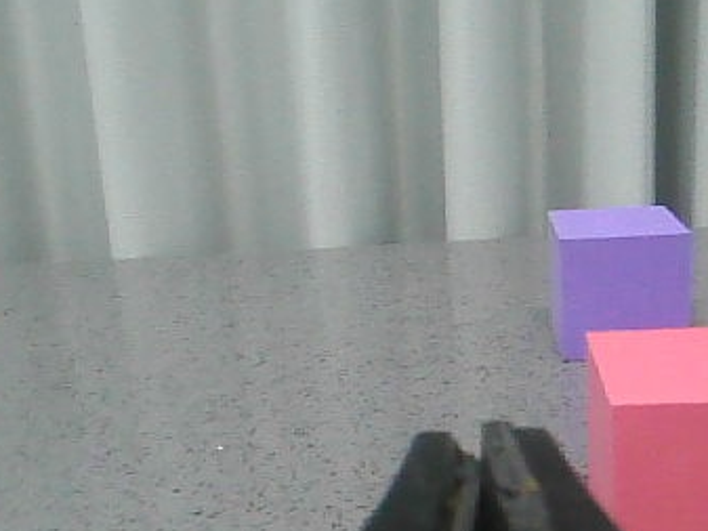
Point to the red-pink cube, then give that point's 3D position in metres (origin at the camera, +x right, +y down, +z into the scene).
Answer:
(706,460), at (0.099, 0.055, 0.280)

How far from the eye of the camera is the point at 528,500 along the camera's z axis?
0.10 meters

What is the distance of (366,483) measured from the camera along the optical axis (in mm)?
379

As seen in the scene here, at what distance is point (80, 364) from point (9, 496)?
5.60 inches

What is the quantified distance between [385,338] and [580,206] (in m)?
0.26

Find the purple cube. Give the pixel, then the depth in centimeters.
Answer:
(620, 280), 46.5 centimeters

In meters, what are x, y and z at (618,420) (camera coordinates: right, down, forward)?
(0.073, 0.043, 0.280)

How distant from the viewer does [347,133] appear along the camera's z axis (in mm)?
714

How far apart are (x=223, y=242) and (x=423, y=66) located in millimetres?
193

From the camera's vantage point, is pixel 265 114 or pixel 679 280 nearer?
pixel 679 280

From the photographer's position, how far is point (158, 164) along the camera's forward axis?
73.2 cm

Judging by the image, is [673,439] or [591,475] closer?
[673,439]

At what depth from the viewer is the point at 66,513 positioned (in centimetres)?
38.1

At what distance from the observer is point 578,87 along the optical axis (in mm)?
705

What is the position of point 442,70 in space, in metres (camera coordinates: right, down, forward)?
(0.060, -0.133, 0.701)

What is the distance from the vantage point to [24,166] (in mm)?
763

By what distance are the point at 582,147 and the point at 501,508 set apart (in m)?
0.64

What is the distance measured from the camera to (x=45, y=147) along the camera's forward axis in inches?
29.91

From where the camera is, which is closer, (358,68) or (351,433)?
(351,433)
